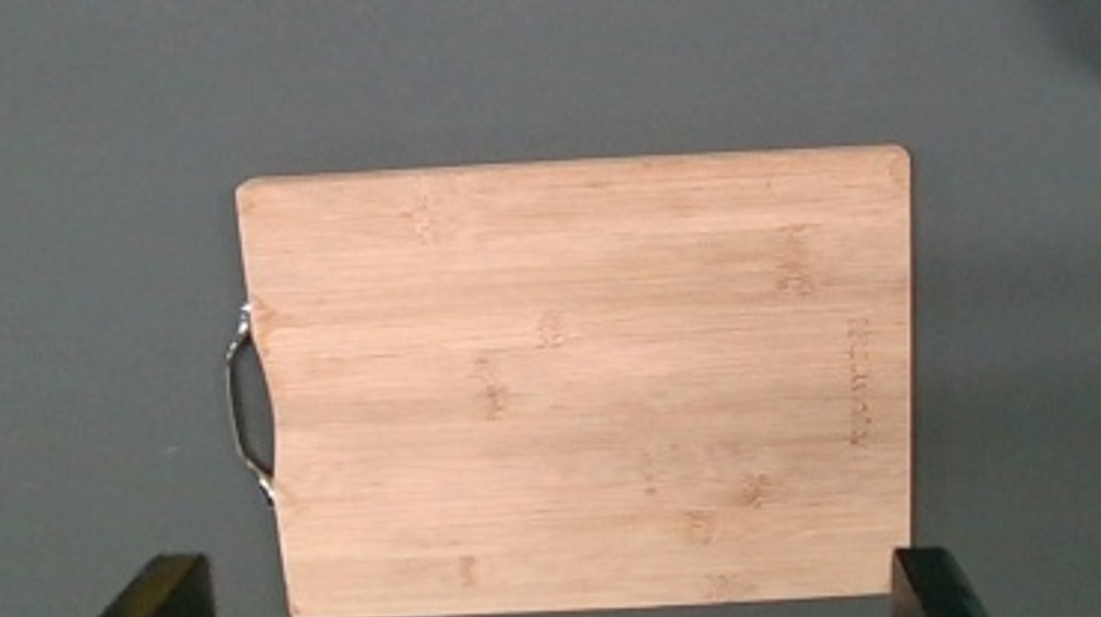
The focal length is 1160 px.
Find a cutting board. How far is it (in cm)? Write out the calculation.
Location: (577, 383)
Edge pixels: (270, 401), (911, 369)
Span in the image = √((911 − 270)² + (401 − 369)²) = 642 px
True span ≈ 32.6 cm
Distance from the camera = focal length × true span ÷ span in the image = 1160 × 32.6 ÷ 642 = 58.9 cm
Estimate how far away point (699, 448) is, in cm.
59.3
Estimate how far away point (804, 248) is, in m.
0.571
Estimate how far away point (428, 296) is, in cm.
57.8
